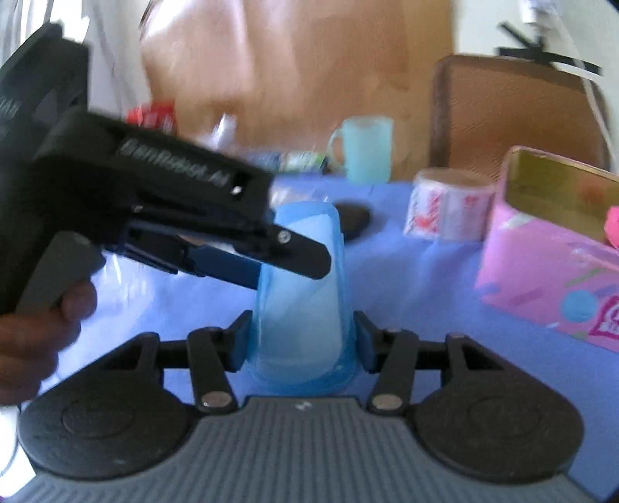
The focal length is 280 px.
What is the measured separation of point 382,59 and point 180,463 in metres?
0.55

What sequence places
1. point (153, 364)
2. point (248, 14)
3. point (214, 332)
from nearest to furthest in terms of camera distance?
point (153, 364)
point (214, 332)
point (248, 14)

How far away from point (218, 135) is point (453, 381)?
543 mm

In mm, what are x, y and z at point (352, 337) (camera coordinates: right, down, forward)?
(22, 38, 116)

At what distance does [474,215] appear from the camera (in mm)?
227

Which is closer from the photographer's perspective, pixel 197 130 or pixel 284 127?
pixel 284 127

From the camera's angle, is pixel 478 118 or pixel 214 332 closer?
pixel 214 332

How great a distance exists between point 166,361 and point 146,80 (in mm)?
855

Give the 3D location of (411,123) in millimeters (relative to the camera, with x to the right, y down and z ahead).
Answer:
(195, -221, 450)

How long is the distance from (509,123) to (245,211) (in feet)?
1.56

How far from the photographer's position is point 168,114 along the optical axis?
521 millimetres

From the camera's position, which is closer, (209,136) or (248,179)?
(248,179)

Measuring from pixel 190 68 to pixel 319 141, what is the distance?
0.38 metres

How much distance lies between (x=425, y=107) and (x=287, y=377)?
0.49 metres

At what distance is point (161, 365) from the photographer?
7.8 cm

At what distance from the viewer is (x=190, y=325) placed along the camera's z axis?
0.629 feet

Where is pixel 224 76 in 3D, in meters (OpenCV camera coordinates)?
(-0.170, -0.386, 0.550)

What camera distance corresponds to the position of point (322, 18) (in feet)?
1.34

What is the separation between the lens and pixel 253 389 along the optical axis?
0.14 metres

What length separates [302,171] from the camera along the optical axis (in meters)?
0.51

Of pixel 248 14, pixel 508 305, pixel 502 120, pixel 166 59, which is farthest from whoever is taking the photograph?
pixel 166 59

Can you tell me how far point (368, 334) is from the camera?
10.1 cm

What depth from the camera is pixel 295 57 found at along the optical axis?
0.47 metres
